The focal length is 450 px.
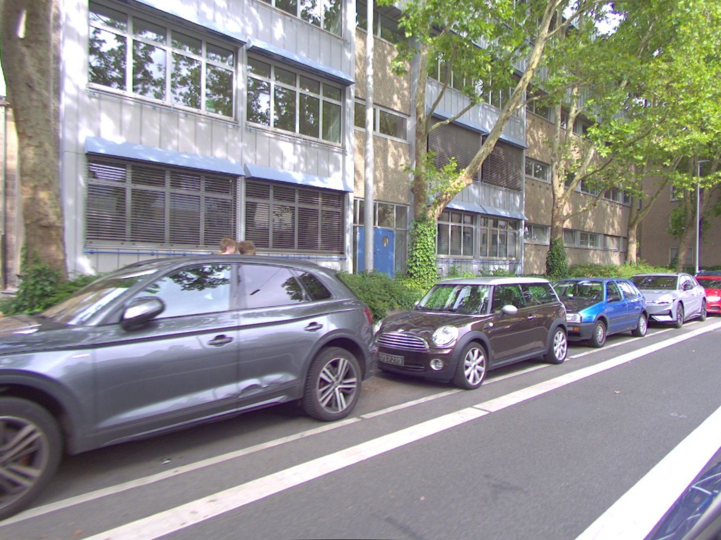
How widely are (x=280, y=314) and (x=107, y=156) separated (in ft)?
30.9

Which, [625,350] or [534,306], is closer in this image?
[534,306]

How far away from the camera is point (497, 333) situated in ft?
20.4

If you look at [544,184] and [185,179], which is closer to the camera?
[185,179]

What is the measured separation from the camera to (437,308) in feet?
22.6

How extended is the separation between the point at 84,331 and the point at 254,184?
1102 centimetres

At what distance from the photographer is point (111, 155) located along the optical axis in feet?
35.5

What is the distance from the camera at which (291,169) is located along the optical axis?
47.8 feet

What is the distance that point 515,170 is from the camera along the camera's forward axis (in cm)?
2400

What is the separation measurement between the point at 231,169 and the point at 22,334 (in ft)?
34.2

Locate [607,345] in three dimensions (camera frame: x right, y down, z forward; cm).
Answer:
(502, 148, 928)

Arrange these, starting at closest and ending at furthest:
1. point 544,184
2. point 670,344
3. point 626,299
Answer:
point 670,344, point 626,299, point 544,184

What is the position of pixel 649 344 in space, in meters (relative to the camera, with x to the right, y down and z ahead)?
(5.88, 1.47, 9.31)

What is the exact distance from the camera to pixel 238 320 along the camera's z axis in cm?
380

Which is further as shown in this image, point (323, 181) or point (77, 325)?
point (323, 181)

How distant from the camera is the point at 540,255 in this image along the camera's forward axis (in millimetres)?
27479

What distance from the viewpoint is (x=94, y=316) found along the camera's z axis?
3.20 meters

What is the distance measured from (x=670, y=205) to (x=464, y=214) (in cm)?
3296

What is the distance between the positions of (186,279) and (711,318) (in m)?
16.5

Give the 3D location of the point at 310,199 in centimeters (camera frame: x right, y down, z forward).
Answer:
(-200, -274, 1779)

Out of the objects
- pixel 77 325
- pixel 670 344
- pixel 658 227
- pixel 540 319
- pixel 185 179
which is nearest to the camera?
pixel 77 325

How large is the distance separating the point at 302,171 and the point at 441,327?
10.2m

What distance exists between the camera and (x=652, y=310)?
1265 centimetres
